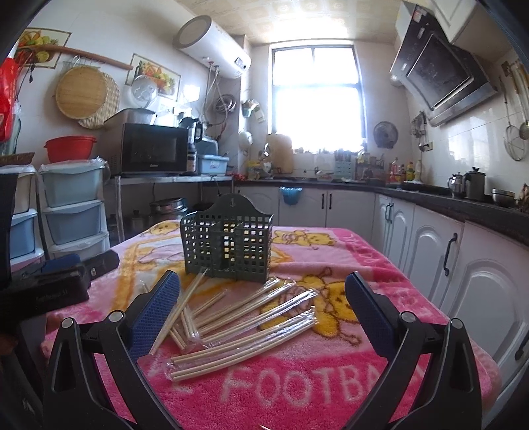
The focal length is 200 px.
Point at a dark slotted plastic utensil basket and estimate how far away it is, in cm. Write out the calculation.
Position in the image: (228, 237)
Opposite edges: (220, 277), (230, 193)
Size in pixels = sqrt((230 - 220)^2 + (277 - 193)^2) = 85 px
Actual size ≈ 17.4 cm
Distance from the camera = focal length * actual size / size in pixels = 200 * 17.4 / 85 = 40.9 cm
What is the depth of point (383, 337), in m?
0.06
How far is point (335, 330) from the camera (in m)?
0.23
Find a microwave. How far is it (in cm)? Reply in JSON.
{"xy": [133, 148], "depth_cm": 81.7}
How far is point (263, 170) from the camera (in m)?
2.07
